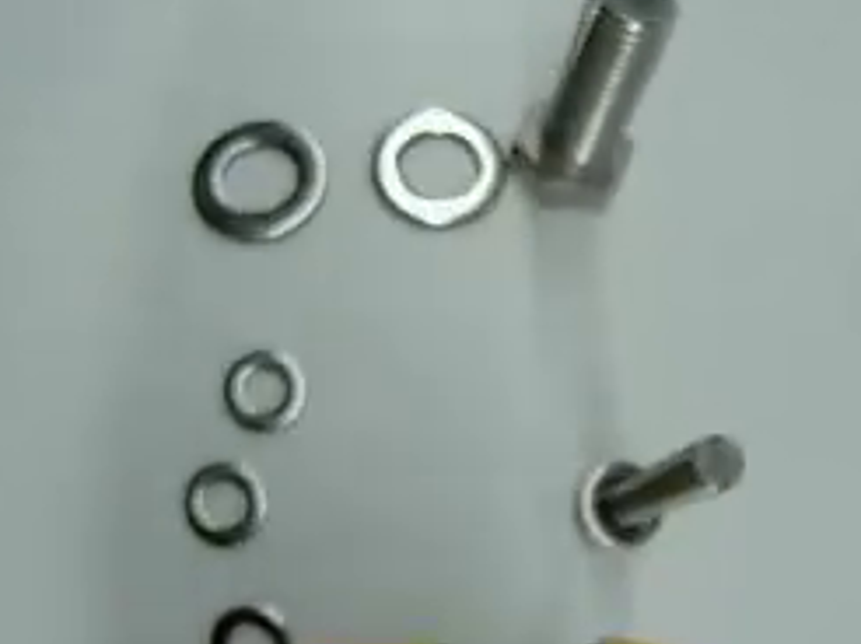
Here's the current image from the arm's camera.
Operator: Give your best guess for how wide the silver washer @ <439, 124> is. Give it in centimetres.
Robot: 3.4 cm.
